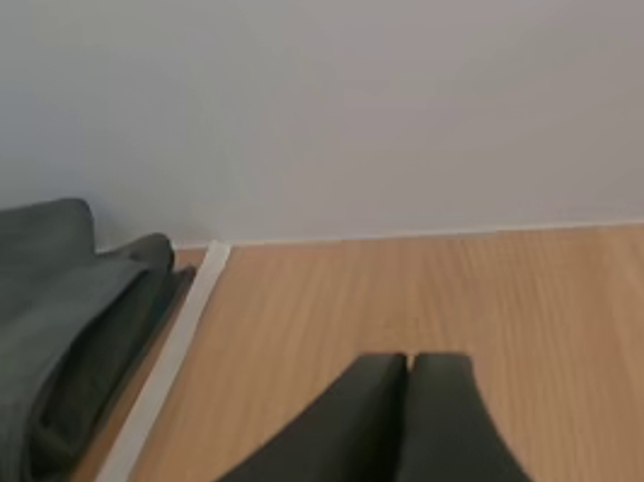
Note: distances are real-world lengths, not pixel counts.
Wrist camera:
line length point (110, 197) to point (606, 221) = 261 mm.
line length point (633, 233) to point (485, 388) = 144 mm.
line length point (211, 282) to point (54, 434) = 134 mm.
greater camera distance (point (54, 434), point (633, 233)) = Point (633, 233).
